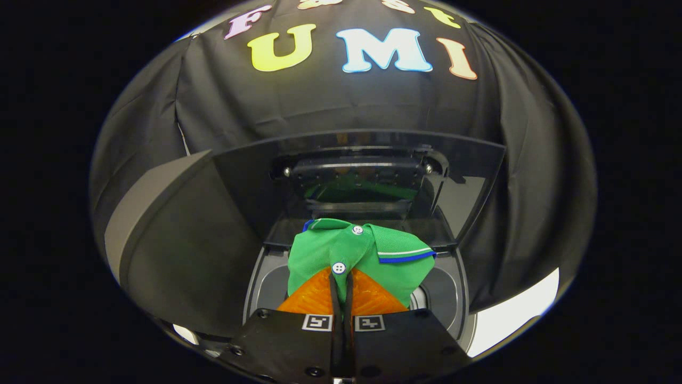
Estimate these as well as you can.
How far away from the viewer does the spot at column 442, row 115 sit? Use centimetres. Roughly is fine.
Somewhere near 58 centimetres.

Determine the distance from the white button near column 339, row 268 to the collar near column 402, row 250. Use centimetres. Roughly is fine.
Around 6 centimetres.

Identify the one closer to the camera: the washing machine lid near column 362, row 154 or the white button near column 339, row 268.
The white button sits closer.

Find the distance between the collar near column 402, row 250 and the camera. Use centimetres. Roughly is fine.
About 14 centimetres.

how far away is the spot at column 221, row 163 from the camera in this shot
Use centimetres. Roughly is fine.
About 18 centimetres.

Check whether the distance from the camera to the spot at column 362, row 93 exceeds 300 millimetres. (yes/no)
yes

